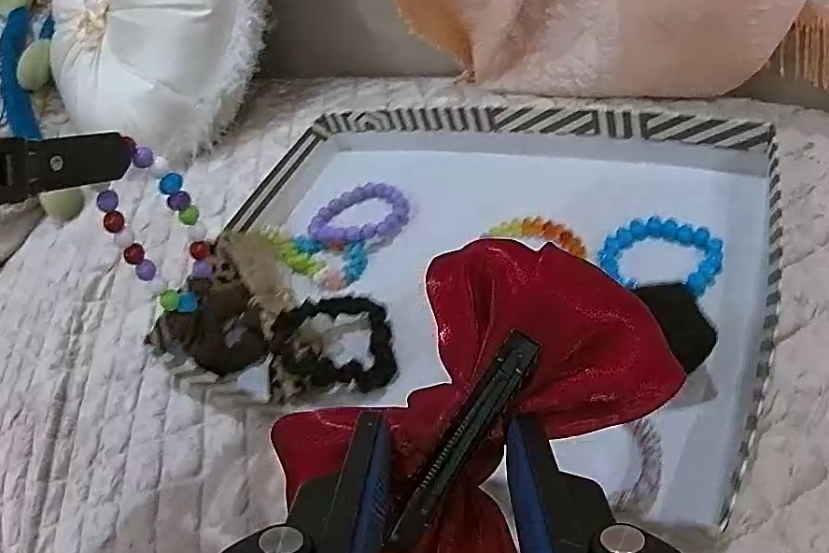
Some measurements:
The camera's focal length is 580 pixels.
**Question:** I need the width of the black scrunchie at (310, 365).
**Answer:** Just about 6.3 centimeters.

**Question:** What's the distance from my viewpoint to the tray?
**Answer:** Depth: 38.4 centimeters.

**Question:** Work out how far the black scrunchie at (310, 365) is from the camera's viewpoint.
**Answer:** Around 28.3 centimeters.

